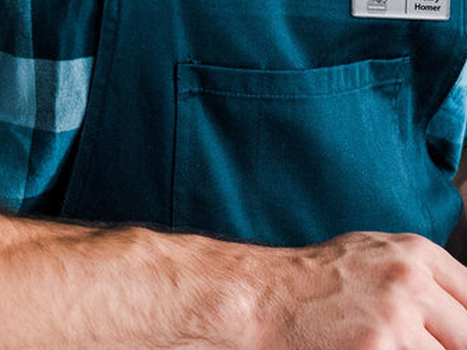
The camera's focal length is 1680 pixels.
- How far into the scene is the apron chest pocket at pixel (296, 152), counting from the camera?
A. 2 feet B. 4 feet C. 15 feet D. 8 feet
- B.
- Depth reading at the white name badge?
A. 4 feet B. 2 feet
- A.
